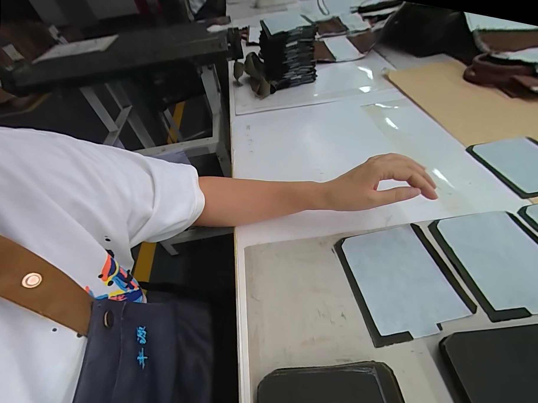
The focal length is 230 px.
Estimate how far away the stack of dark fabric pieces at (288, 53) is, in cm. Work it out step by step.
Edges: (288, 30), (288, 87)
Physical size ≈ 16.5 cm
Size in pixels = 87 - 30 = 57 px
Distance = focal length × physical size / size in pixels = 230 × 16.5 / 57 = 66.6 cm
